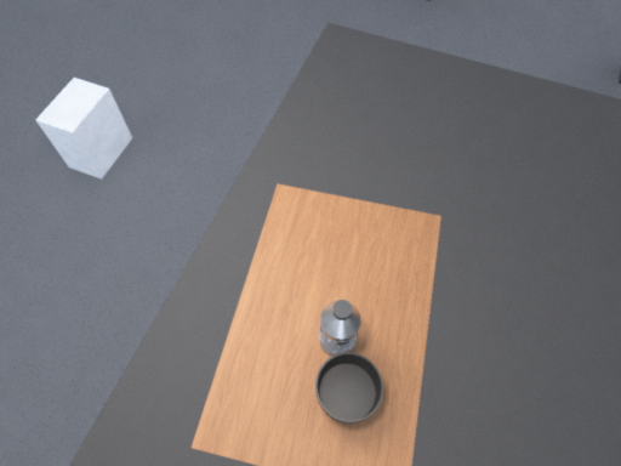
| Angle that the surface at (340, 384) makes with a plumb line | 90 deg |
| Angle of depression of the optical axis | 60 deg |
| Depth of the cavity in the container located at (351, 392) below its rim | 4.5 cm |
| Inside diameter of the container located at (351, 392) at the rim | 10.6 cm |
